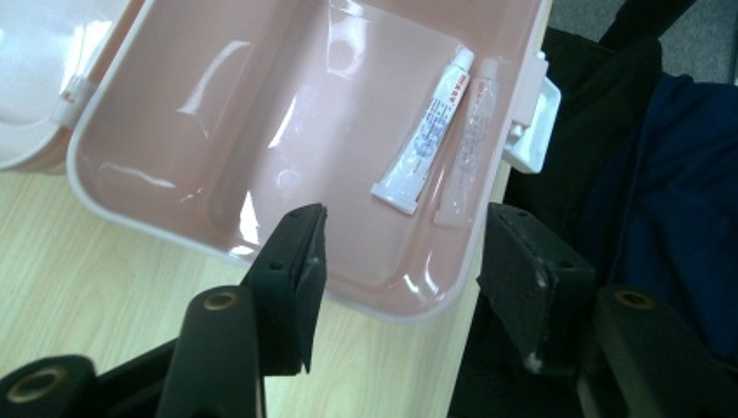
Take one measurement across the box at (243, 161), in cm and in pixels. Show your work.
Actual span ≈ 16.5 cm
Edge pixels: (67, 161), (498, 161)
Span in the image = 498 − 67 = 431 px
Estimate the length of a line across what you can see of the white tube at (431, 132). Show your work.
Actual span ≈ 11.1 cm
Edge pixels: (391, 202), (467, 71)
Span in the image = √((467 − 391)² + (202 − 71)²) = 151 px
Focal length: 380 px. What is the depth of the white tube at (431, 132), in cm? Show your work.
Depth = focal length × actual span ÷ span in the image = 380 × 11.1 ÷ 151 = 27.9 cm
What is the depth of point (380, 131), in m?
0.283
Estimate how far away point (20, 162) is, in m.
0.146
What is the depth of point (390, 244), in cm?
27.1
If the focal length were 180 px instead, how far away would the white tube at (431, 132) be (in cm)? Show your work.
Depth = focal length × actual span ÷ span in the image = 180 × 11.1 ÷ 151 = 13.2 cm
